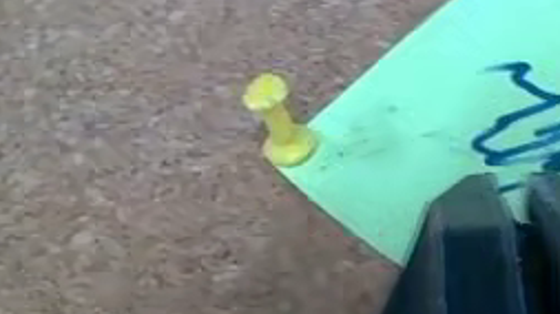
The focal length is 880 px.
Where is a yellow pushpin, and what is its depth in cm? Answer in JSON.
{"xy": [288, 144], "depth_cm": 13.0}
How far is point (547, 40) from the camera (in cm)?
14.6
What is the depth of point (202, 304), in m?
0.114
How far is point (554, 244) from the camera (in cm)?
8.6
